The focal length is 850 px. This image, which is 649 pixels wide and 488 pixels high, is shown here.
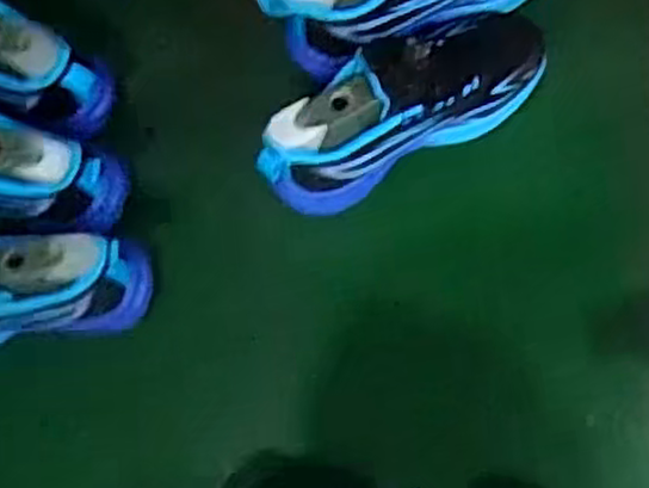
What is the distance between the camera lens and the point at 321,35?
0.66 metres

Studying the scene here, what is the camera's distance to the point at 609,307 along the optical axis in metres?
0.69

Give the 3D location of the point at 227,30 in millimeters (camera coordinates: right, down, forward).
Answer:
(-89, -197, 819)

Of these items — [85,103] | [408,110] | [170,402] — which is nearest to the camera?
[408,110]

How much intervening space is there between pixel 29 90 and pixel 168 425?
0.30m

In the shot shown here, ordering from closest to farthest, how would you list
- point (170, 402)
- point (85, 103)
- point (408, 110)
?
point (408, 110), point (85, 103), point (170, 402)

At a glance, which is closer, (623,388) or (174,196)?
(623,388)

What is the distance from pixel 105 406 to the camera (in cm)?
74.6

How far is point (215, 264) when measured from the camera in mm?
803

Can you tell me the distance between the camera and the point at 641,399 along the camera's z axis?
653mm

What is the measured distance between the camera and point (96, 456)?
0.73 meters

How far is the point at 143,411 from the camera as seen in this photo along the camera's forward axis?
755 mm

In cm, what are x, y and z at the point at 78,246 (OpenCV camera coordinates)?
(-16.4, 0.2, 59.1)

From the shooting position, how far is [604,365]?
668 mm

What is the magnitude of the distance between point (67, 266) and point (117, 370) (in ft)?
0.60

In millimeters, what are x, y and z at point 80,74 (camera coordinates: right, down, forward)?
(-176, -122, 646)

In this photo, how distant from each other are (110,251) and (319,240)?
0.28 m

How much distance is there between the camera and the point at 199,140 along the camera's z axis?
823 millimetres

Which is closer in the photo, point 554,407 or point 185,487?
point 554,407

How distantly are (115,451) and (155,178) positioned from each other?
9.35 inches

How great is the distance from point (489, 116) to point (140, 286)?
30.1 cm

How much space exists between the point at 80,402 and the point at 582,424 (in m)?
0.42
